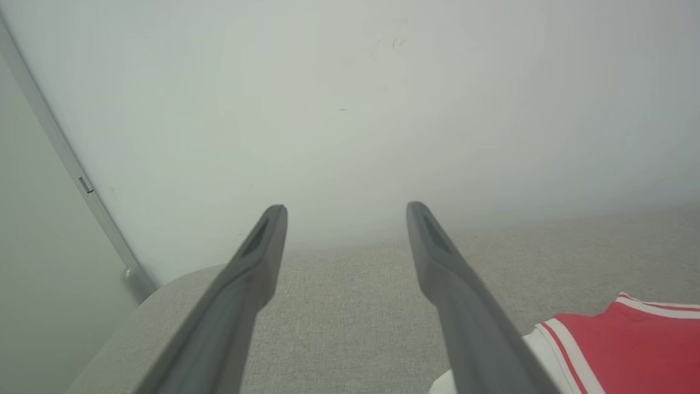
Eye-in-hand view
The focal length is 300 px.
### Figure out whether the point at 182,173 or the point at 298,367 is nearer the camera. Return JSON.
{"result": "point at 298,367"}

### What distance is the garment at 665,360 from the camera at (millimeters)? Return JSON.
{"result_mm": 196}

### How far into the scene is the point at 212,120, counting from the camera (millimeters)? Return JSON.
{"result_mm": 558}

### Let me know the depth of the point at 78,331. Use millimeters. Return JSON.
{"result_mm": 562}

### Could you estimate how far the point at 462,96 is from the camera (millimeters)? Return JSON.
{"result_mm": 504}

